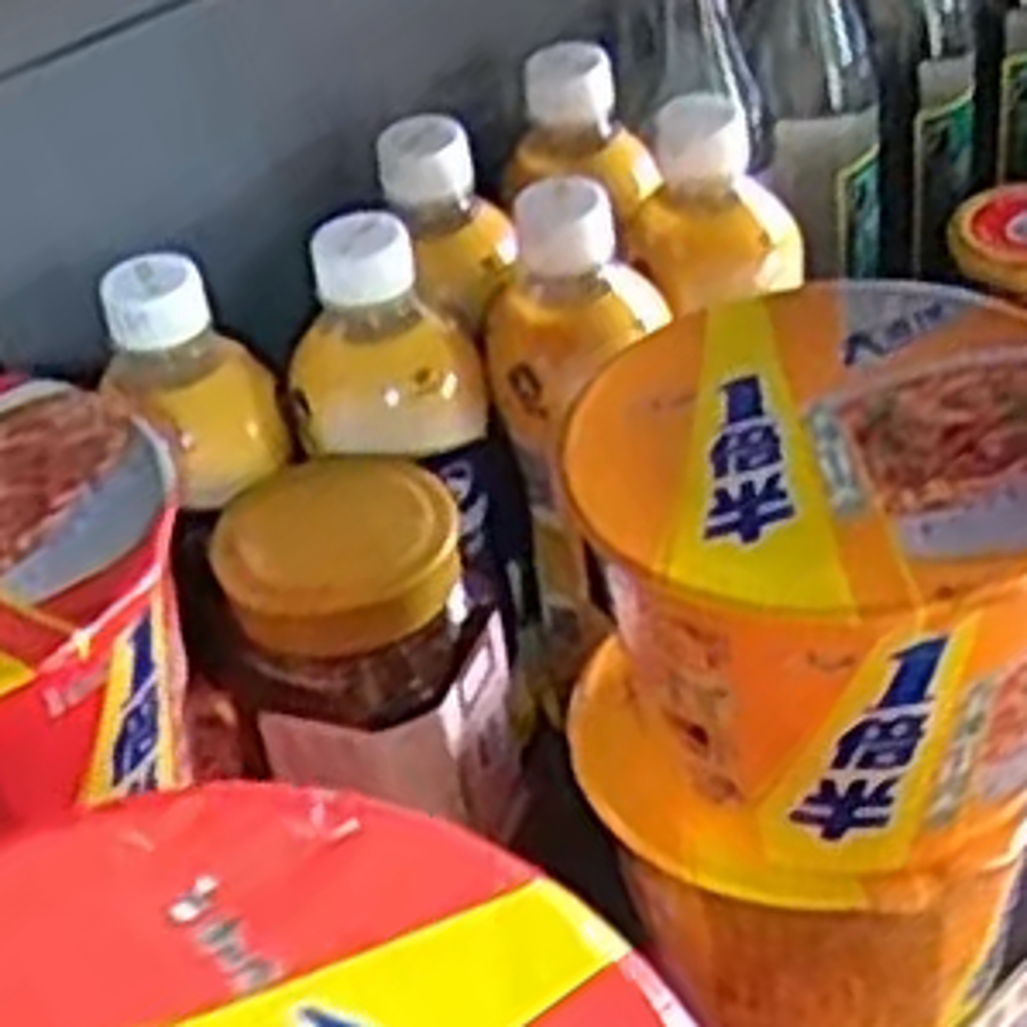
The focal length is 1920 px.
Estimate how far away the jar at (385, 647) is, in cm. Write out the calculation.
Opposite edges: (370, 456), (457, 825)
Physical size ≈ 11.6 cm
Size in the image = √((457 - 370)² + (825 - 456)²) = 379 px
Depth = focal length · physical size / size in the image = 1920 · 11.6 / 379 = 58.8 cm
